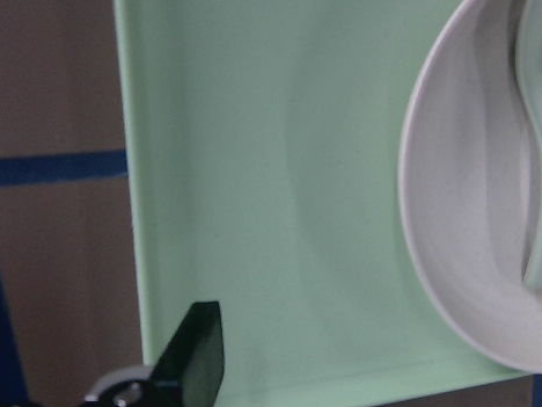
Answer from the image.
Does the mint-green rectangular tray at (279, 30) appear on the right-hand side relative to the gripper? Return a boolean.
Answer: false
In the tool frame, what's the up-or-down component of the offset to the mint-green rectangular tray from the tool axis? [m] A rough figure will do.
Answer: 0.09 up
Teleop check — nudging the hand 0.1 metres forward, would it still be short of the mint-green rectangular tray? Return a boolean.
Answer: false
